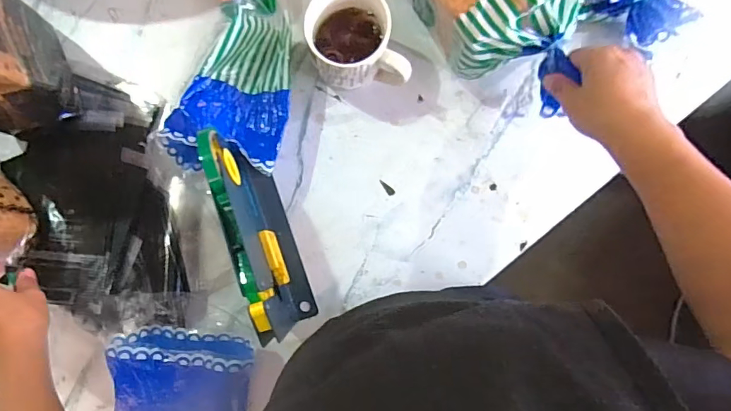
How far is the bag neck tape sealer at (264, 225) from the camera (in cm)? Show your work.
Edges: (212, 130), (282, 340)
True size ~ 23.3 cm
Apparent size = sqrt((282 - 212)**2 + (340 - 130)**2) = 221 px
Focal length ~ 460 px
Distance from the camera = focal length * true size / apparent size = 460 * 23.3 / 221 = 48.5 cm
